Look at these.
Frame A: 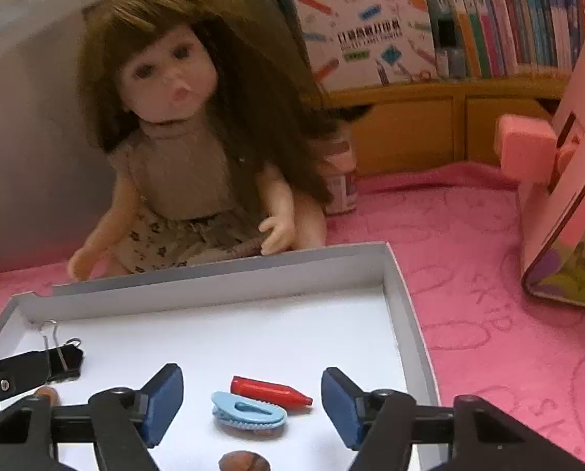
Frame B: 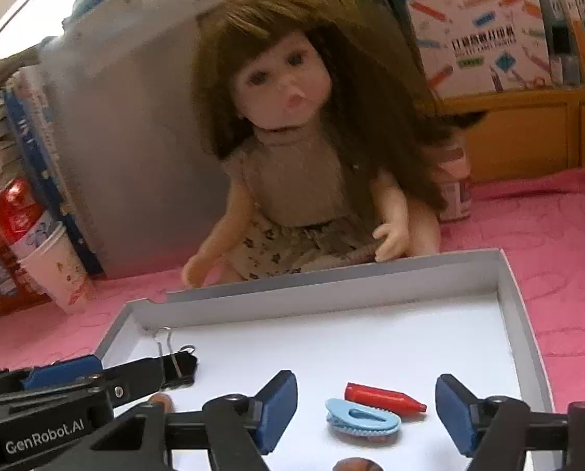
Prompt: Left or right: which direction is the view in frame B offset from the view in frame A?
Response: Left

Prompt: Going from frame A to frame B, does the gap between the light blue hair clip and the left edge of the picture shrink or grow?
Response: Grow

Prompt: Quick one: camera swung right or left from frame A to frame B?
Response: Left

